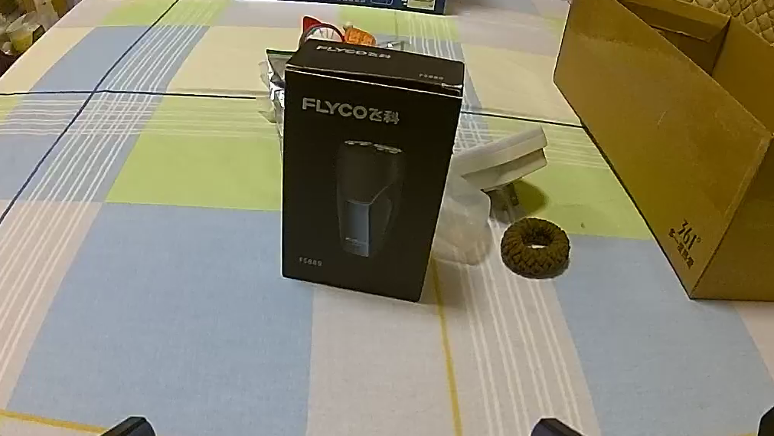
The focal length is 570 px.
[request] The black FLYCO box seen at (370, 118) width in centimetres? Tell me briefly.
[reply] Roughly 7.7 centimetres.
[request] Kindly provide the distance between the black FLYCO box seen at (370, 118) and the cardboard box seen at (765, 191). I need it in centimetres. Tell me briefly.
[reply] Close to 24.7 centimetres.
[request] How far away from the viewer does the black FLYCO box seen at (370, 118) sit in centimetres? Tell me briefly.
[reply] Around 24.8 centimetres.
